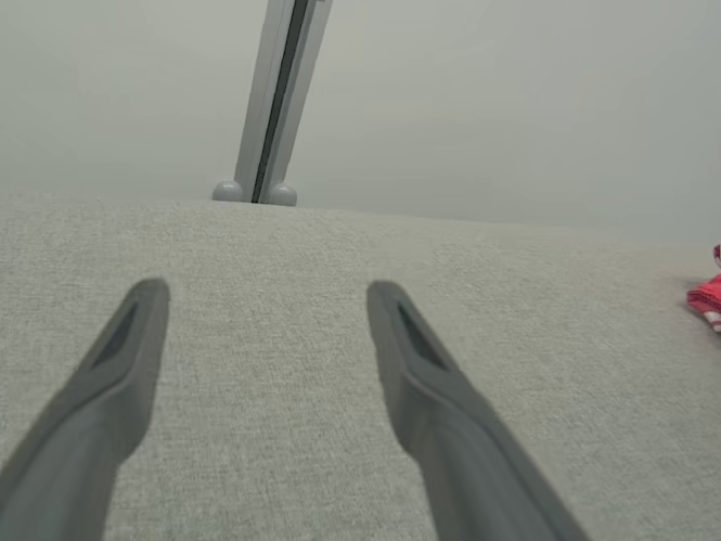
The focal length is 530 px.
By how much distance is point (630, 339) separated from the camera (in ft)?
1.143

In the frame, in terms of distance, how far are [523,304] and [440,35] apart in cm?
43.9

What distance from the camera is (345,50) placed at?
2.062ft

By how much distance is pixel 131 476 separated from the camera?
0.171 meters

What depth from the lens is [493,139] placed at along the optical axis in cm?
78.3

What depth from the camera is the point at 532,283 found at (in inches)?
14.95

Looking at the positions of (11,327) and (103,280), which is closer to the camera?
(11,327)

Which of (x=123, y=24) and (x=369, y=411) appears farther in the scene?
(x=123, y=24)

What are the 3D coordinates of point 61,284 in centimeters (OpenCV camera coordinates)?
(-14.6, 0.7, 24.1)

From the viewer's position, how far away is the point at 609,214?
3.134 ft

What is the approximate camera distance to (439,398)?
0.256 feet

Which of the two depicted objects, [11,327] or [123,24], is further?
[123,24]

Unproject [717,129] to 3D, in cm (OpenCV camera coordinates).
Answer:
(57.0, -22.8, 91.8)

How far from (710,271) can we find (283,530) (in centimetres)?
47.8

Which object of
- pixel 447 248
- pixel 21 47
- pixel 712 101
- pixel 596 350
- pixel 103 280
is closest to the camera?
pixel 103 280

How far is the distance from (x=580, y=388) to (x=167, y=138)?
19.99 inches

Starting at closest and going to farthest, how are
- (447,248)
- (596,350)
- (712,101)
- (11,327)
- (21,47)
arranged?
(11,327)
(596,350)
(447,248)
(21,47)
(712,101)

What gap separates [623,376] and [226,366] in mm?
220

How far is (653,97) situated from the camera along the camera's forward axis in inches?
32.86

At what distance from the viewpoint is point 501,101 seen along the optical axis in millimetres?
749

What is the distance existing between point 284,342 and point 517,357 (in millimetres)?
127

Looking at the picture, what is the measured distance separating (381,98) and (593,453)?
0.533m

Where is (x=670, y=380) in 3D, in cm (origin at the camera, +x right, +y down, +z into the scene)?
(17.3, 6.2, 32.4)
